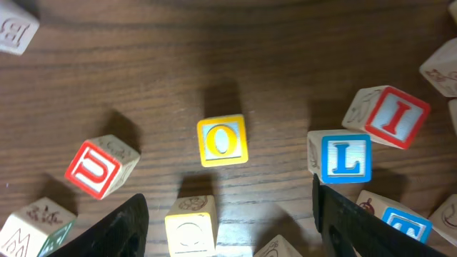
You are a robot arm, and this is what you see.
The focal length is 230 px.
What's the spacing between the jaw tips and the blue-lettered cube located at 338,146, in inches?
=> 3.4 inches
Fingertips to the pale yellow-faced cube located at 191,218, what's the distance, in inches?
=> 2.5 inches
